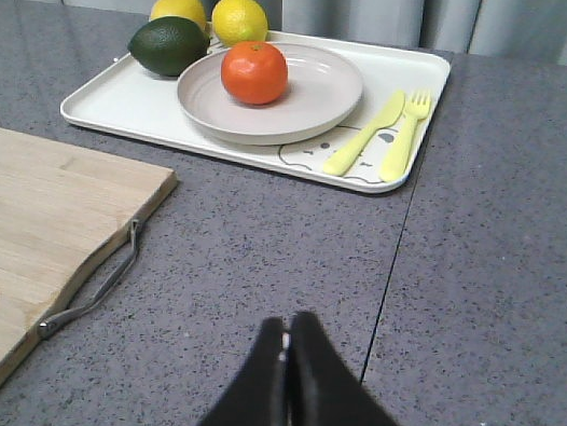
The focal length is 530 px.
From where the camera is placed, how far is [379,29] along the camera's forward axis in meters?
0.687

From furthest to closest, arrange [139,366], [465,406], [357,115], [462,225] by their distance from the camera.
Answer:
[357,115] → [462,225] → [139,366] → [465,406]

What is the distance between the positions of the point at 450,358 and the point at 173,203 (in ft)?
0.853

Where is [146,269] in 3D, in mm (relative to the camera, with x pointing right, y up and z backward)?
(-106, -43, -409)

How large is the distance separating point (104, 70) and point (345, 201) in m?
0.376

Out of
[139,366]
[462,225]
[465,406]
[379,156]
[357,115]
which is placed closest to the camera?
[465,406]

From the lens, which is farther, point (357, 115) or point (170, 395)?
point (357, 115)

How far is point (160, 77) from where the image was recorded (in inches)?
24.95

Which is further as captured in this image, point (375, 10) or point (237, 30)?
point (375, 10)

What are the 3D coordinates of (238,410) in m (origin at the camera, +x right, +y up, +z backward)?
(-0.006, -0.028, -0.077)

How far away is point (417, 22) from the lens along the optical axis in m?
0.670

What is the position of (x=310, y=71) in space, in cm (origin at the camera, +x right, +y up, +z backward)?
(3.3, 16.8, -63.1)

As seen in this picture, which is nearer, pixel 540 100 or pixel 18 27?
pixel 540 100

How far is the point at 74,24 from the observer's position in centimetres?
76.6

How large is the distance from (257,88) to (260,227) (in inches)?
6.83

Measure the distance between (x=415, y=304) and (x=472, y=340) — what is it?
44 millimetres

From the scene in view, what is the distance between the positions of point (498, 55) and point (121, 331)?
550mm

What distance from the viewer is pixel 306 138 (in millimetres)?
528

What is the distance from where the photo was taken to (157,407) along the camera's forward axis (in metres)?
0.325

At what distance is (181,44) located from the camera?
1.950ft

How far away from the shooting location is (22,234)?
420mm

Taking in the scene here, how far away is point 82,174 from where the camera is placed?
476 mm

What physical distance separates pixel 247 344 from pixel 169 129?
0.275 meters
